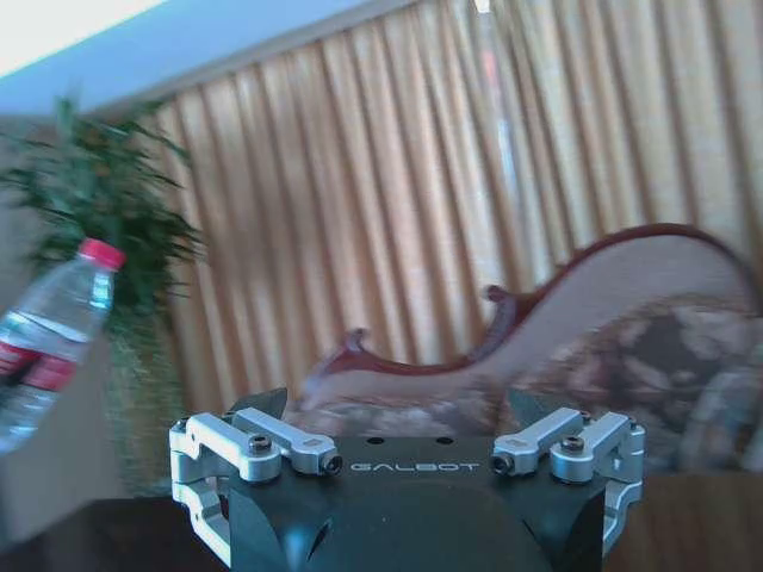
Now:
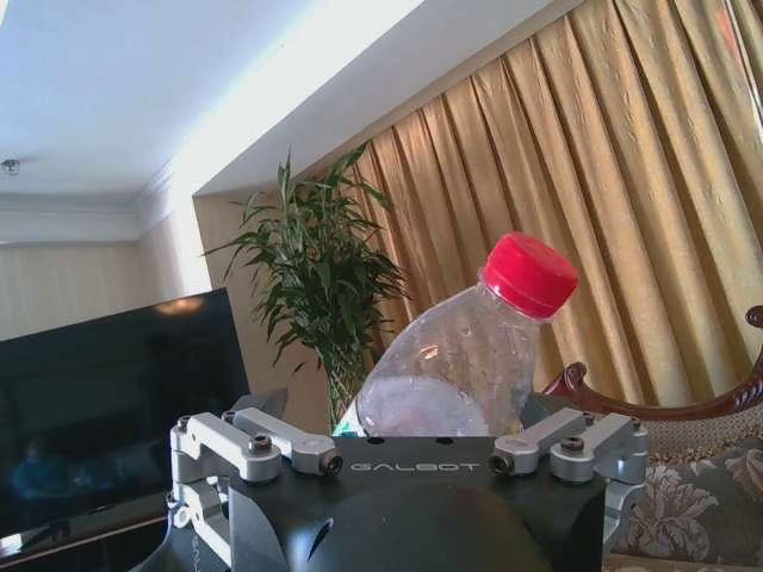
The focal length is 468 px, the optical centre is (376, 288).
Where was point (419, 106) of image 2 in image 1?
[230, 70]
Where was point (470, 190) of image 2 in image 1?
[277, 163]
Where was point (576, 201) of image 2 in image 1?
[370, 188]
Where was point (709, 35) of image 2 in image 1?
[478, 68]
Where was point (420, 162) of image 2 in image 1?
[228, 127]
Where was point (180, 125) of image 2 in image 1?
out of view
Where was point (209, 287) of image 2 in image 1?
out of view
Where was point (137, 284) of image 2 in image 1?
out of view
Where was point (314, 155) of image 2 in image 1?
[106, 96]
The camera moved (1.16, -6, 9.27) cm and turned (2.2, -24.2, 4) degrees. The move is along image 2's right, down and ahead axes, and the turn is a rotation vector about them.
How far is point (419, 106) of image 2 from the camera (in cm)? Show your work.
Same point in image 1: (230, 70)
Lens distortion: small
Without the rotation = (230, 70) rotated by (-2.2, 24.2, -4) degrees = (420, 104)
Parallax in y = 104 - 106 = -2 px, too small to triangulate
Depth by eye ~ 260.2 cm
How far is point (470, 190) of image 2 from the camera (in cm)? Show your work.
Same point in image 1: (277, 163)
Lens distortion: small
Without the rotation = (277, 163) rotated by (-2.2, 24.2, -4) degrees = (470, 183)
Parallax in y = 183 - 190 = -7 px, too small to triangulate
Depth by eye ~ 245.2 cm
